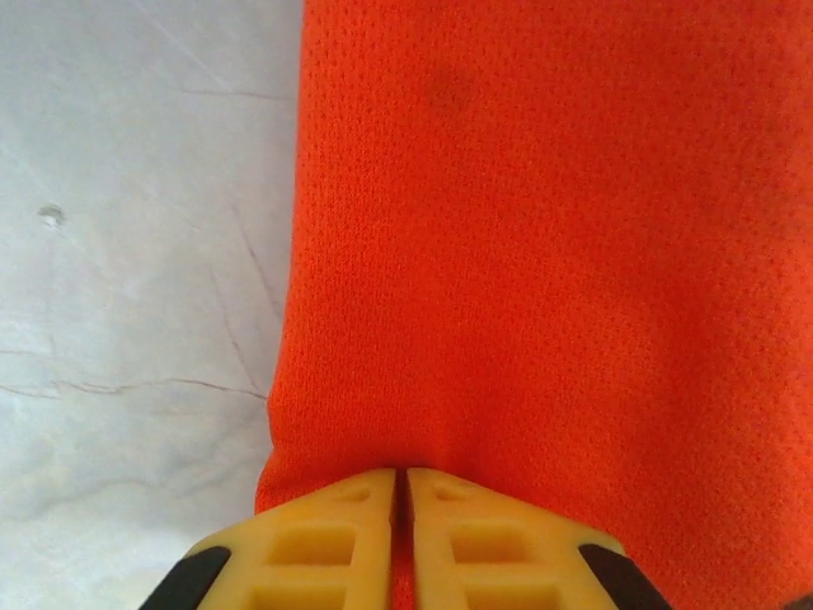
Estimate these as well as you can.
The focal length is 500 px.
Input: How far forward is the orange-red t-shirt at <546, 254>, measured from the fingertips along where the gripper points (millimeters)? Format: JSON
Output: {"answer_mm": 8}
